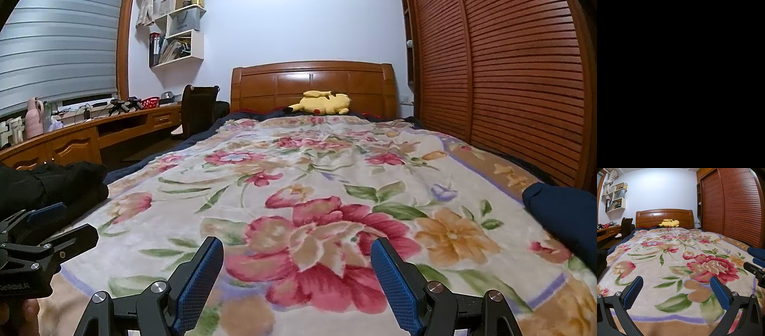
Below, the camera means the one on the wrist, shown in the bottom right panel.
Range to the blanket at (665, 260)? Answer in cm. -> 39.3 centimetres
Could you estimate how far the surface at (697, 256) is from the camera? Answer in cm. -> 46.0 centimetres
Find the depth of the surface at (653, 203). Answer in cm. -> 155.6 centimetres
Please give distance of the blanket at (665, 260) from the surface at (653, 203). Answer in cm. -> 176.1 centimetres
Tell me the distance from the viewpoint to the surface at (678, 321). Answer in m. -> 0.123 metres
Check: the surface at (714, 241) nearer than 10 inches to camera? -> no
